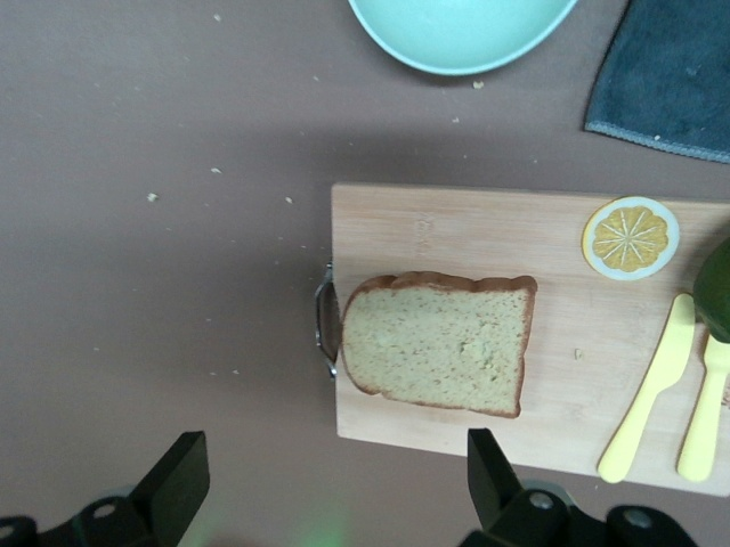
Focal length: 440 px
How much distance separates the camera from pixel column 251, row 407? Answer in centimeters. No need to be exact. Don't use digits. -> forty-four centimetres
How much distance separates the camera from pixel column 477, row 285? Answer in centimeters. No need to be exact. Don't use digits. -> thirty-two centimetres
How much distance separates the camera from pixel column 329, row 344? Answer in centimeters. No need to be exact. Don't use digits. -> thirty-nine centimetres
How much distance separates the camera from pixel column 275, row 245? Answer in centimeters. No need to be exact. Don't use digits. -> thirty-seven centimetres
